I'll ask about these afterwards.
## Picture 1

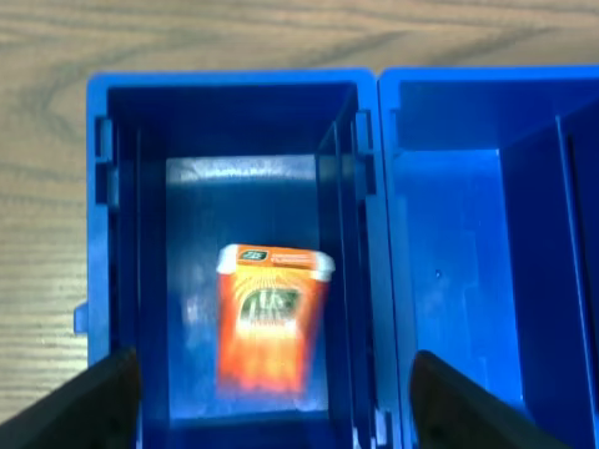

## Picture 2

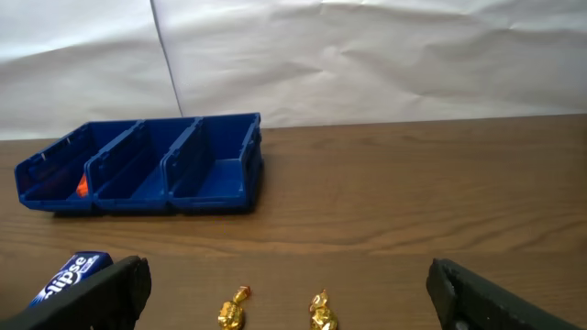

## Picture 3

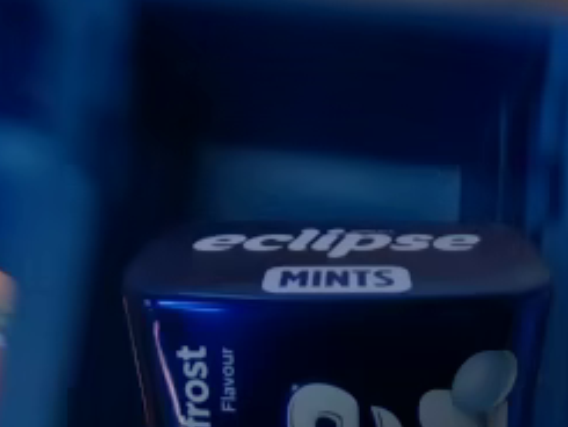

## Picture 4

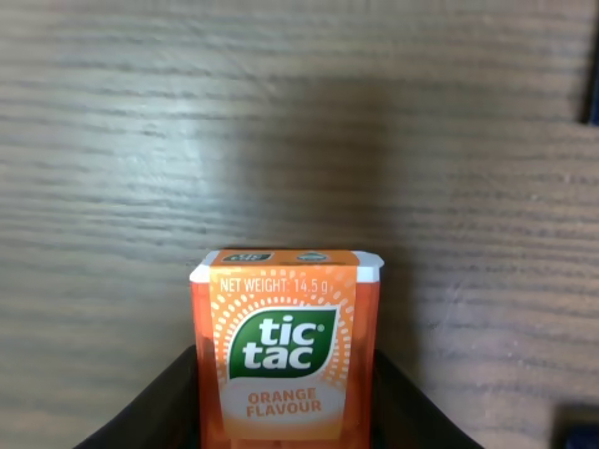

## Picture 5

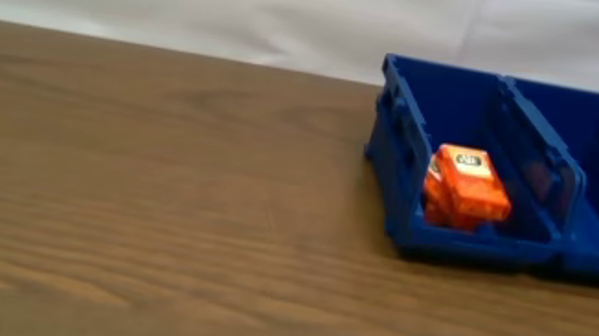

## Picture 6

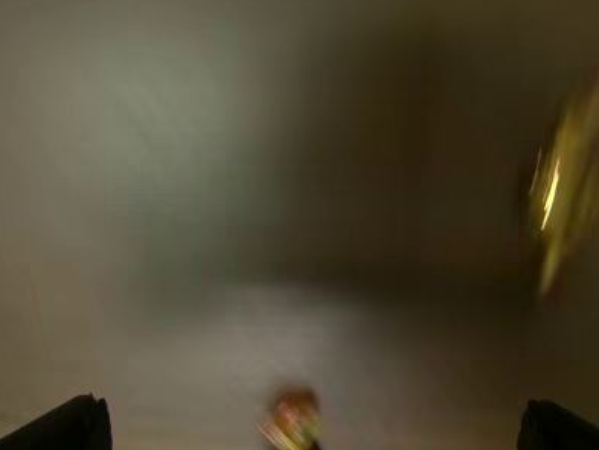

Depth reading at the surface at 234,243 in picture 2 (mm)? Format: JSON {"value_mm": 344}
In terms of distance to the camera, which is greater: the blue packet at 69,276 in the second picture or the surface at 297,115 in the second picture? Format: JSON {"value": "surface at 297,115 in the second picture"}
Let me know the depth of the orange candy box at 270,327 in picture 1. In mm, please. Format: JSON {"value_mm": 162}
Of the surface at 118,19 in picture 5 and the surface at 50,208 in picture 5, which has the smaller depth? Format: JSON {"value": "surface at 50,208 in picture 5"}
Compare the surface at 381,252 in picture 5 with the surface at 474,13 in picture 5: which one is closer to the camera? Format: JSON {"value": "surface at 381,252 in picture 5"}
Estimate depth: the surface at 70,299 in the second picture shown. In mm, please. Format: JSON {"value_mm": 68}
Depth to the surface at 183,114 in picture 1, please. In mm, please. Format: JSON {"value_mm": 155}
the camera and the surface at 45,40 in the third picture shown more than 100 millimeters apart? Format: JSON {"value": true}
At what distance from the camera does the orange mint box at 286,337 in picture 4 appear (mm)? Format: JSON {"value_mm": 75}
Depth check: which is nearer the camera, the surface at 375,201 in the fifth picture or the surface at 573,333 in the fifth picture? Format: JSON {"value": "surface at 573,333 in the fifth picture"}
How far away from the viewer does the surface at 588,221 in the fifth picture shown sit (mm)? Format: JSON {"value_mm": 481}
